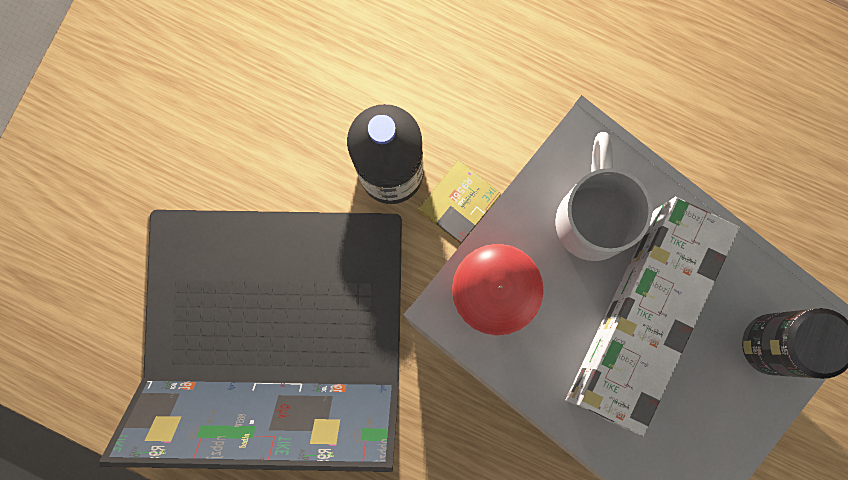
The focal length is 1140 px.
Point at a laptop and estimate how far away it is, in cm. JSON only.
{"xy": [267, 343], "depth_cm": 153.1}
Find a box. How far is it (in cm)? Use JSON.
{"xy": [652, 315], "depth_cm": 90.3}
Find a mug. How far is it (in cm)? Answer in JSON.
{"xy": [603, 209], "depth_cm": 100.0}
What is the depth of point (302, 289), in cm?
153.9
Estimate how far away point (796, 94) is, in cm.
157.2
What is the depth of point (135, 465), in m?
1.33
